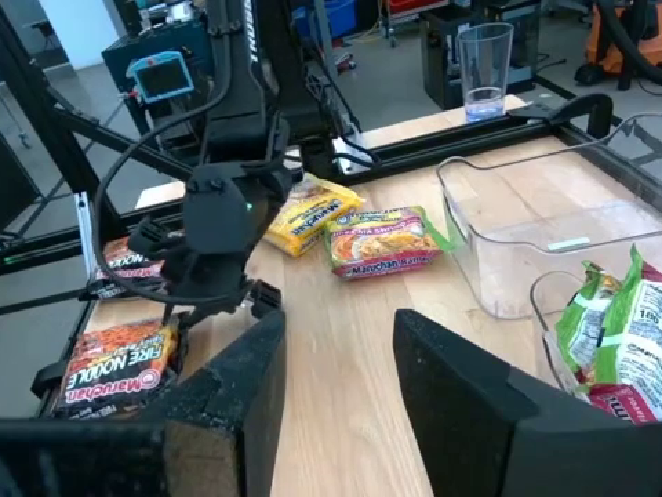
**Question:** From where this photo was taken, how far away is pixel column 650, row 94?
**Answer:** 248.3 centimeters

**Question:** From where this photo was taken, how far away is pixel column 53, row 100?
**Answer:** 56.8 centimeters

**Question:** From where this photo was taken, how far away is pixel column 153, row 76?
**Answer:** 231.4 centimeters

